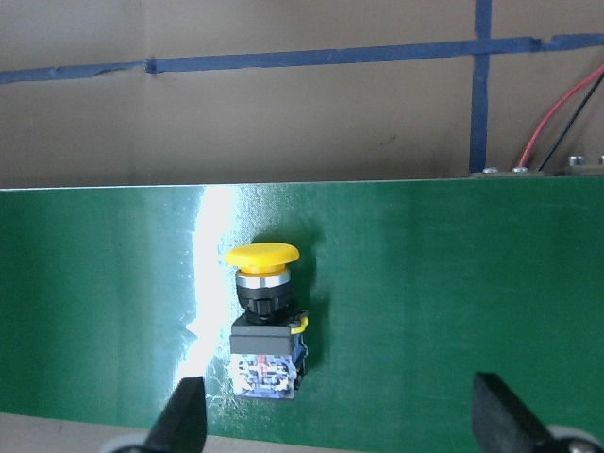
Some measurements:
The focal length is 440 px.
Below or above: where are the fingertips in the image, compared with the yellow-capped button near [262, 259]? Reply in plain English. In the image, the fingertips are below the yellow-capped button near [262, 259].
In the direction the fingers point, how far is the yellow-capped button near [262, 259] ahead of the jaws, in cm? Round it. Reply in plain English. Along the gripper's pointing direction, the yellow-capped button near [262, 259] lies ahead of the fingertips by 7 centimetres.
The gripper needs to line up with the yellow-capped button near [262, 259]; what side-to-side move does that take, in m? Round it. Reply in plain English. The TCP must translate sideways to align with the yellow-capped button near [262, 259], by 0.03 metres to the left.
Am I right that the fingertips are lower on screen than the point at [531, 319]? Yes.
